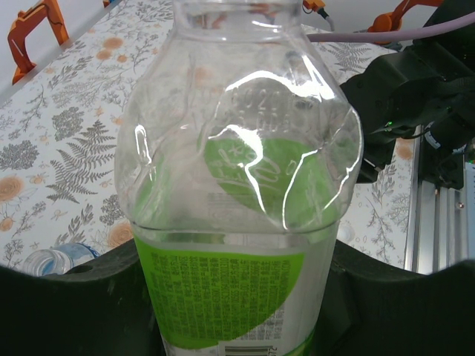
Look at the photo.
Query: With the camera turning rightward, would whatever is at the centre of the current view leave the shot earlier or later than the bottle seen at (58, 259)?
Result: later
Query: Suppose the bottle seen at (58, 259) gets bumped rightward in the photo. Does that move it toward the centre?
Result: yes
